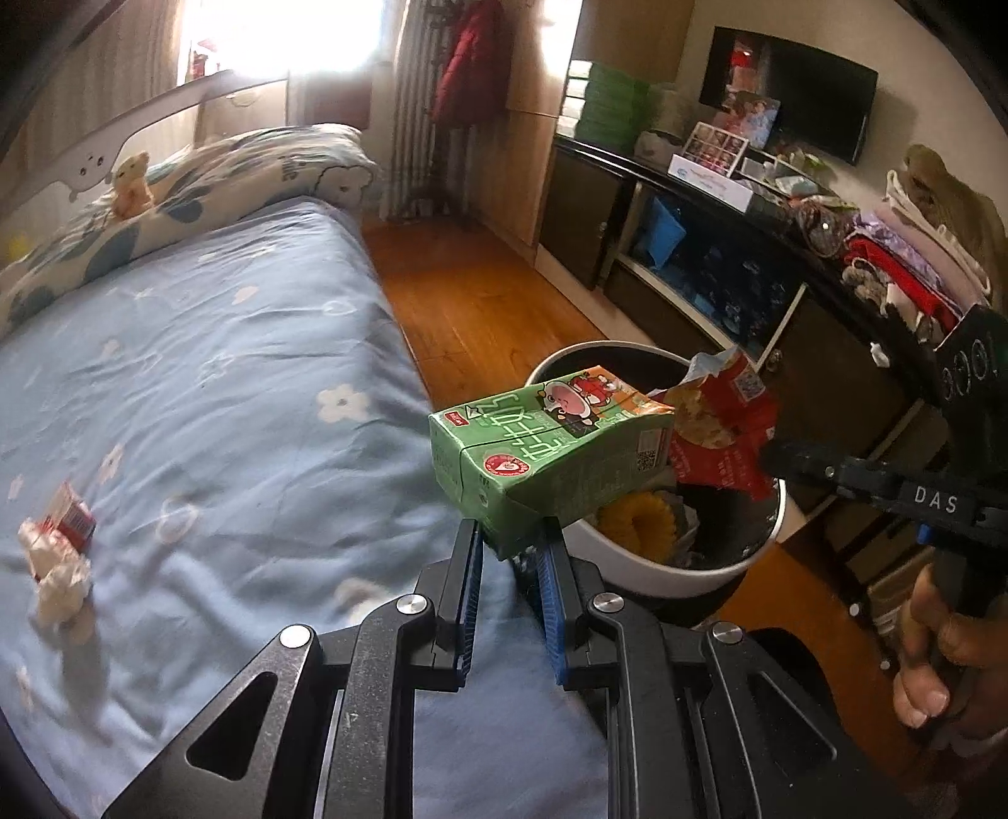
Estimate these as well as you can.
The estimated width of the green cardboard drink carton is 2.1in.
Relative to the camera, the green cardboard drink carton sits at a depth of 4.6in.
